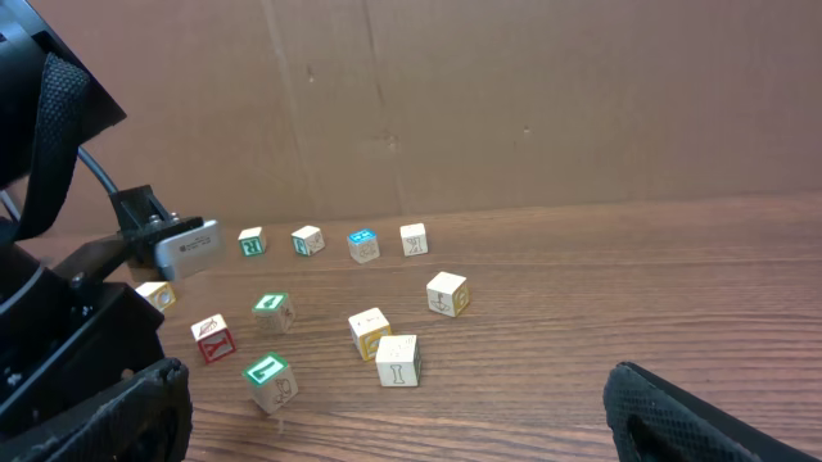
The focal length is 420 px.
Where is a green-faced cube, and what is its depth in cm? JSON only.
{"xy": [275, 313], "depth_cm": 41.7}
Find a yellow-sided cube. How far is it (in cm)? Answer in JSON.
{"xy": [369, 322], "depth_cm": 37.3}
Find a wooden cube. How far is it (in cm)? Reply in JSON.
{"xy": [270, 374], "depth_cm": 33.2}
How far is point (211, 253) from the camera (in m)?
0.24
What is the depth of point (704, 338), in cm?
33.4
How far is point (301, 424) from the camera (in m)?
0.32
